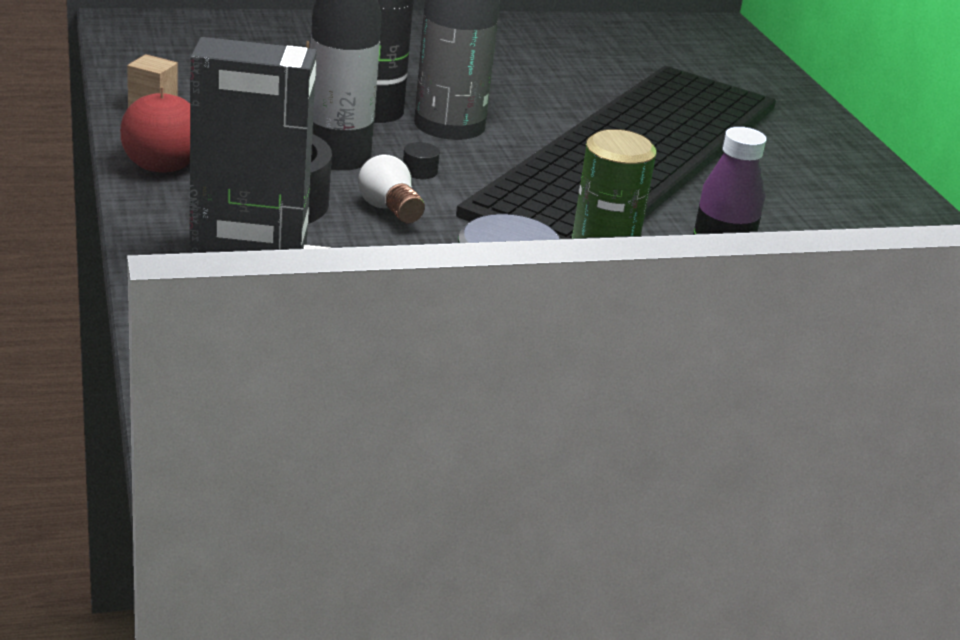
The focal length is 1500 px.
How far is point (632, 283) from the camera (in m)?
0.673
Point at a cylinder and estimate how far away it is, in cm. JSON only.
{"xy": [421, 160], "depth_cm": 133.6}
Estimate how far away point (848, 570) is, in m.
0.815
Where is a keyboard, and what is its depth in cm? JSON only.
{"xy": [646, 109], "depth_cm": 149.5}
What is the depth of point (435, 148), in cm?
135.4
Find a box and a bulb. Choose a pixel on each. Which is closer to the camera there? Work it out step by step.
Box: at (250, 145), depth ~ 113.2 cm
Bulb: at (390, 188), depth ~ 125.5 cm
Depths: 113.2 < 125.5
Closer to the camera: box
